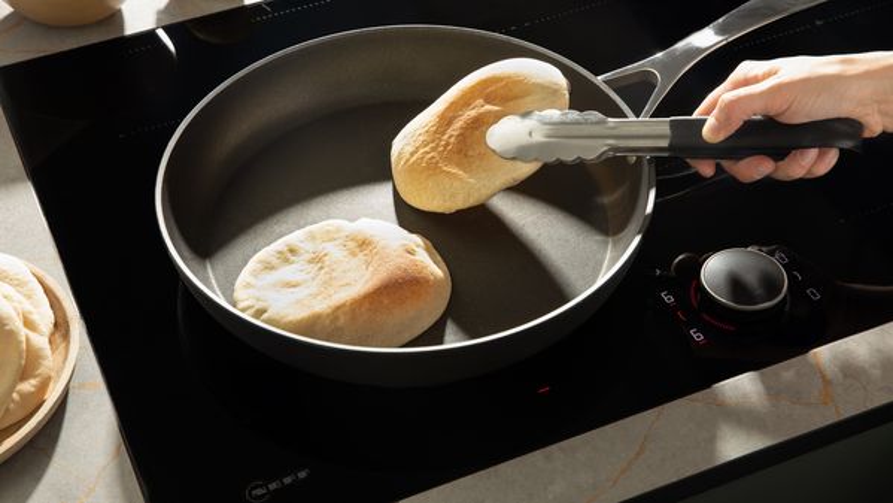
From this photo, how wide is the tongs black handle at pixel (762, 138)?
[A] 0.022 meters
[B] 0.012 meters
A
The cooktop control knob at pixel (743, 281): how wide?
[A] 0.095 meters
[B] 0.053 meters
B
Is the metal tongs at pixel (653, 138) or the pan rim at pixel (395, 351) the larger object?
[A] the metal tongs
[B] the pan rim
B
